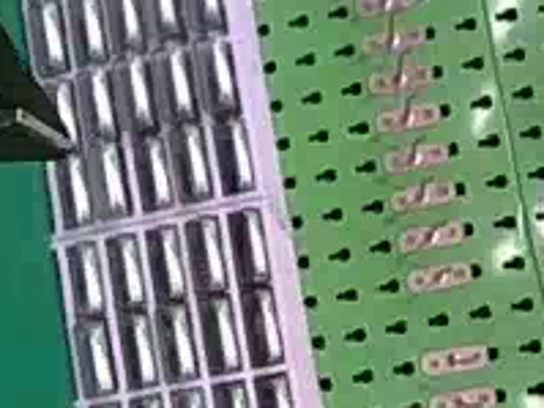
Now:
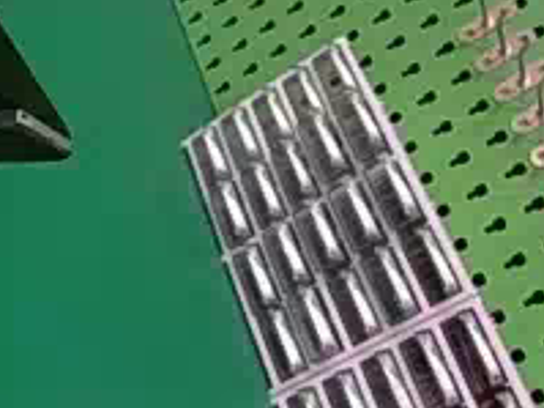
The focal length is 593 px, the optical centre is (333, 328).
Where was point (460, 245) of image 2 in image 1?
[283, 144]
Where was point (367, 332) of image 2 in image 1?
[158, 204]
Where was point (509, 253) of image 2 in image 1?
[323, 166]
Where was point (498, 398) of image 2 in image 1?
[257, 293]
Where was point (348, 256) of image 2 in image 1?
[158, 123]
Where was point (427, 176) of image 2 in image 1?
[271, 66]
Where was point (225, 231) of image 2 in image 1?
[39, 56]
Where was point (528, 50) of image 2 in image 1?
out of view
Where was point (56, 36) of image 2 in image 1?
out of view
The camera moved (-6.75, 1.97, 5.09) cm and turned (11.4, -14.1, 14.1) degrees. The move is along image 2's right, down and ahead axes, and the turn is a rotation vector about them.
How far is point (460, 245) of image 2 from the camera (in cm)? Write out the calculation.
Same point in image 1: (283, 144)
Lens distortion: small
With the camera's turn undone = (283, 144) rotated by (-11.4, 14.1, -14.1) degrees = (400, 266)
Shift in x = 400 - 460 = -60 px
Pixels from centre = 400 - 333 = 67 px
Depth = (focal length * move right - pixels from centre * move ahead) / shift = (593 * (-6.75) - 67 * 5.09) / (-60) = (-4002.75 - 341.03) / (-60) = -4343.78 / (-60) = 72.4 cm
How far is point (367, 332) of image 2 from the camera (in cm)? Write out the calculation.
Same point in image 1: (158, 204)
Lens distortion: small
With the camera's turn undone = (158, 204) rotated by (-11.4, 14.1, -14.1) degrees = (300, 352)
Shift in x = 300 - 367 = -67 px
Pixels from centre = 300 - 333 = -33 px
Depth = (focal length * move right - pixels from centre * move ahead) / shift = (593 * (-6.75) - (-33) * 5.09) / (-67) = (-4002.75 - (-167.97)) / (-67) = -3834.78 / (-67) = 57.2 cm
